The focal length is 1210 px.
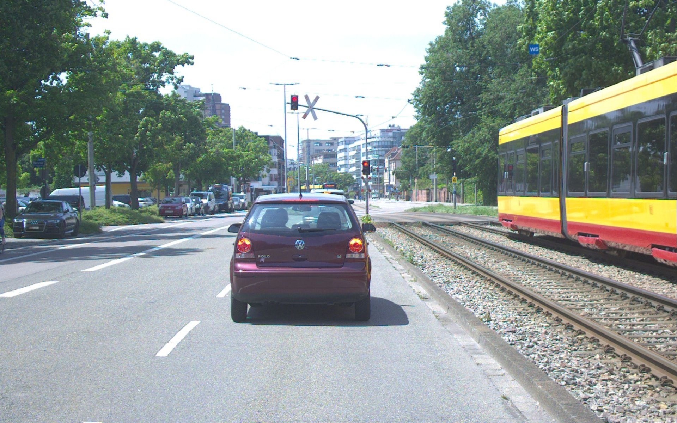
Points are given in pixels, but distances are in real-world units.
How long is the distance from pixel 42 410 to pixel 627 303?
9899mm

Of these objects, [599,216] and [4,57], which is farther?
[4,57]

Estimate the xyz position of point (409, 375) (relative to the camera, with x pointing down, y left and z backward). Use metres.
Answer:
(1.38, -0.60, -10.01)

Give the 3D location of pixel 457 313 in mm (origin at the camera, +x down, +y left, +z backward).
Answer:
(1307, -1499, -14908)

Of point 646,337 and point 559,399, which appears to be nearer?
point 559,399

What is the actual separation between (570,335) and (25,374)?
5752 millimetres

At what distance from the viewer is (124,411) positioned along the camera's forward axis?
8.39 meters

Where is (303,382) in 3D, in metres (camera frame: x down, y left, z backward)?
(1.38, 0.26, -9.57)

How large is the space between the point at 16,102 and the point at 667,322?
38.3 m

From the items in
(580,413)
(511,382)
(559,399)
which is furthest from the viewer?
(511,382)

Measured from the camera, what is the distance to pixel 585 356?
1111cm

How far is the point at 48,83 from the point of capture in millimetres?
48837

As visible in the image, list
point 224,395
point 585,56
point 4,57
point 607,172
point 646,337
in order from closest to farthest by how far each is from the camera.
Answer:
point 224,395 → point 646,337 → point 607,172 → point 4,57 → point 585,56

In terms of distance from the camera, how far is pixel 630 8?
48.3m

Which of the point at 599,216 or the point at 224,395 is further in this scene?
the point at 599,216

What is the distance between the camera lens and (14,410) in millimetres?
8275

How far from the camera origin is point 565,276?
70.5 feet

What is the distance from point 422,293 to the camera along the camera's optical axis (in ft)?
58.3

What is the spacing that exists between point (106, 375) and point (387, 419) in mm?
2840

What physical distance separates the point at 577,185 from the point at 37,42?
22.0m

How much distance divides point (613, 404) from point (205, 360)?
4001 millimetres

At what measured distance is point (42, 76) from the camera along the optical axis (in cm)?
4982

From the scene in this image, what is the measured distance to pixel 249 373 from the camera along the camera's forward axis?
33.2 ft
